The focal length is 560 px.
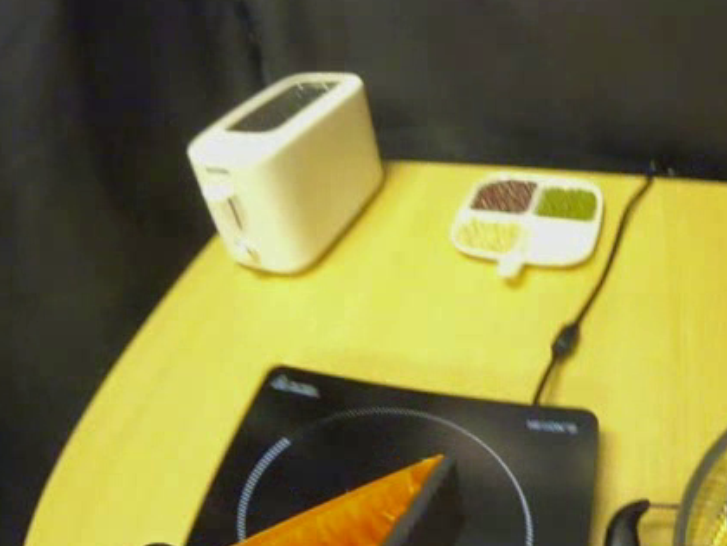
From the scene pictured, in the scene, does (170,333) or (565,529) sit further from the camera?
(170,333)

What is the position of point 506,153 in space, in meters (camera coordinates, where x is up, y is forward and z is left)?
(0.175, 0.678, -0.179)

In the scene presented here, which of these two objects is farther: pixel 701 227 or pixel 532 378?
pixel 701 227

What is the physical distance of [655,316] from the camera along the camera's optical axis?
1.504 feet

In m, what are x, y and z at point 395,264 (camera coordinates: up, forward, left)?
(0.011, 0.604, -0.035)

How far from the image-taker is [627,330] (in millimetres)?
456

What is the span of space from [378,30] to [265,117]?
7.52 inches

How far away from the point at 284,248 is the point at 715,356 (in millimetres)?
445

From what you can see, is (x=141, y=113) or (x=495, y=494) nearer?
(x=495, y=494)

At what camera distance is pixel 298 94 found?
0.63 metres

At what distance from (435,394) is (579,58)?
43.0 cm

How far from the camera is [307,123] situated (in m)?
0.55

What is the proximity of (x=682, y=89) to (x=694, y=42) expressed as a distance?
6.6 centimetres

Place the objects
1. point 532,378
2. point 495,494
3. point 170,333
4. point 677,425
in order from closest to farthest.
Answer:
point 495,494 → point 677,425 → point 532,378 → point 170,333

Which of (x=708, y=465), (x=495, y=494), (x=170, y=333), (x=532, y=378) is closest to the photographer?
(x=708, y=465)

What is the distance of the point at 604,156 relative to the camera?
61.3 cm

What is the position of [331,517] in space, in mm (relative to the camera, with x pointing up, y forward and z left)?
(-68, 129, 14)

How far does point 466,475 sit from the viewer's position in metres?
0.34

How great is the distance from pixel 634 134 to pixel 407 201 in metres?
0.30

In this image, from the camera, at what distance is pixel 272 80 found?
0.78 metres

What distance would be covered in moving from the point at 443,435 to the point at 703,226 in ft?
1.35

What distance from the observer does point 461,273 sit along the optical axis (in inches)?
22.44

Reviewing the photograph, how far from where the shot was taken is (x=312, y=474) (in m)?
0.37
